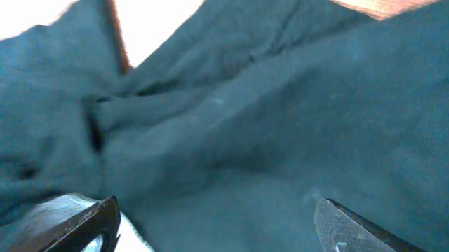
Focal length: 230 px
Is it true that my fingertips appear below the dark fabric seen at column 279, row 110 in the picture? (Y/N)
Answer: Y
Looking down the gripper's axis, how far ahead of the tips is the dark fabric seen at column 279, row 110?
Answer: 3.8 inches
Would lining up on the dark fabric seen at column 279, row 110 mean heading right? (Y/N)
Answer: Y
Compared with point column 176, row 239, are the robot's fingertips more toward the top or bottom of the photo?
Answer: top
